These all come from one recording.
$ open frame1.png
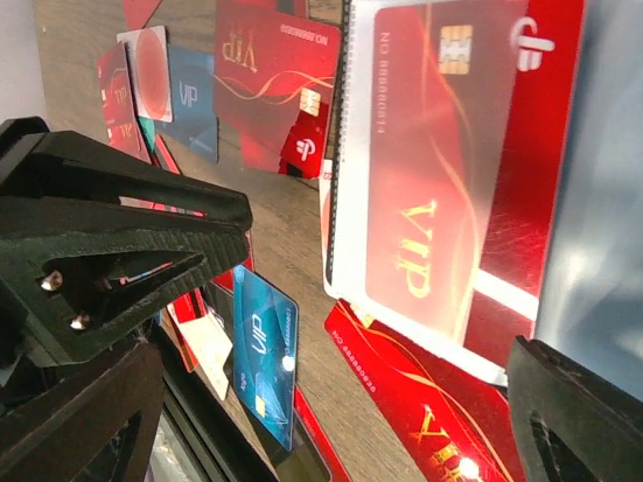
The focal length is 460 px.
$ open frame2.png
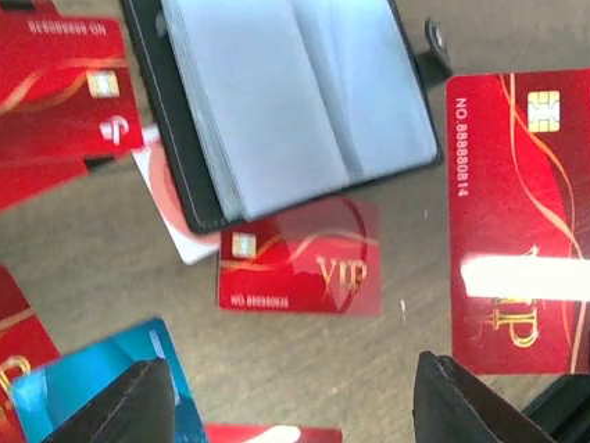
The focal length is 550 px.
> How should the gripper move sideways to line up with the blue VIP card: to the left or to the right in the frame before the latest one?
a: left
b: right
a
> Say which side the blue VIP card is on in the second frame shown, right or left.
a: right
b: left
b
